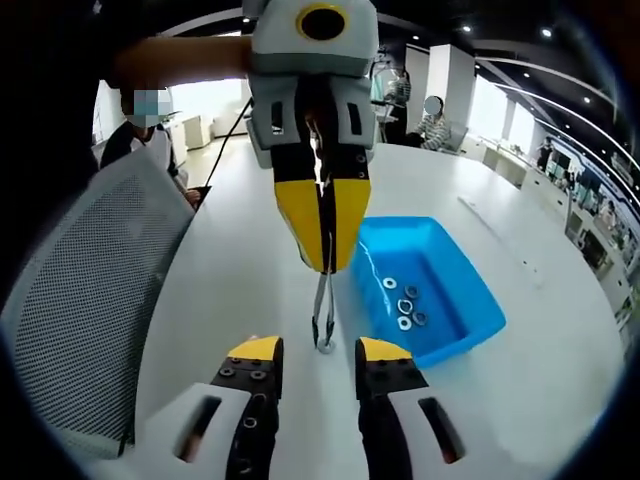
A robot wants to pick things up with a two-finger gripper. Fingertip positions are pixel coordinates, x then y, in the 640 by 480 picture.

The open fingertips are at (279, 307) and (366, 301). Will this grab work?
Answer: Yes

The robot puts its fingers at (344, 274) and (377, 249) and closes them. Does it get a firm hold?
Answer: No

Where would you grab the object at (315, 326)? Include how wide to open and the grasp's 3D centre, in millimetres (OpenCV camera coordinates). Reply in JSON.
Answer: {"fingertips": [[298, 304], [349, 310]], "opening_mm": 34, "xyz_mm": [1, 42, 136]}

